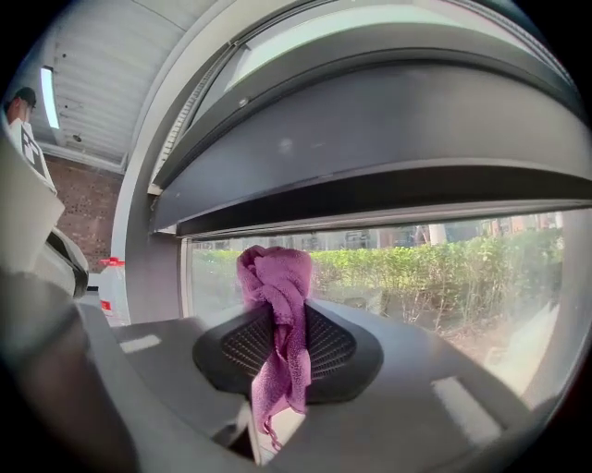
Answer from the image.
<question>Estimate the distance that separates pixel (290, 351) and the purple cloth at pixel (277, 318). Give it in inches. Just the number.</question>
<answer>1.4</answer>
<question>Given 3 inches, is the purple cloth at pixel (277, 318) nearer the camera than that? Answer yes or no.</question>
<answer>no</answer>
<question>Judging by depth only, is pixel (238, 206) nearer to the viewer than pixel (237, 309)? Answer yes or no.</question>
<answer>no</answer>
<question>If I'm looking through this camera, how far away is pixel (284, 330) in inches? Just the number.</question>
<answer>3.7</answer>
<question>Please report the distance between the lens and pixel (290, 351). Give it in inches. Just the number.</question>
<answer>3.6</answer>
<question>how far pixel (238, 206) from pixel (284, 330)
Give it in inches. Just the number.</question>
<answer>5.3</answer>
